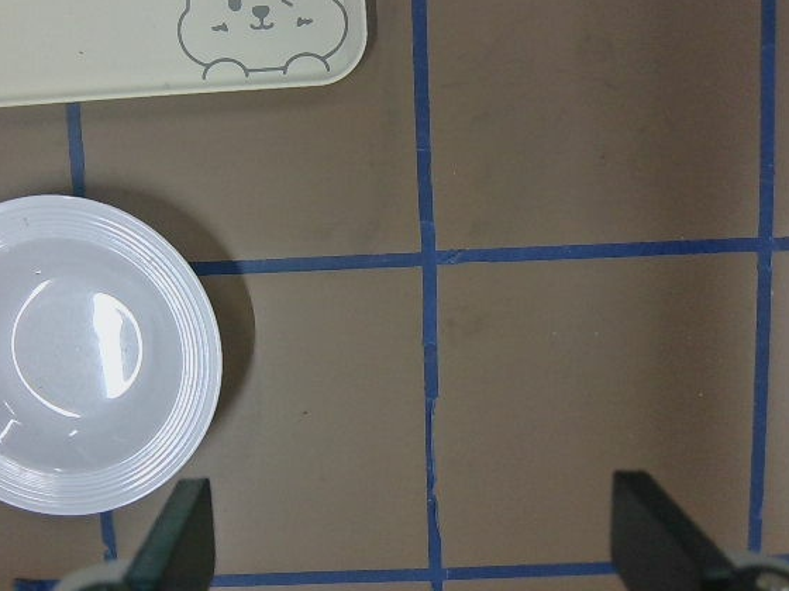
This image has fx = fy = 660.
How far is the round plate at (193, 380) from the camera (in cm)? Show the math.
Real size ~ 22.6 cm
Opposite edges: (64, 196), (64, 515)
Apparent size = 515 - 196 = 319 px
Depth = focal length * real size / apparent size = 660 * 22.6 / 319 = 46.8 cm
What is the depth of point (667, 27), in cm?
44.3
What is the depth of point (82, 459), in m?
0.468
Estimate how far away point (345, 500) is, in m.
0.488
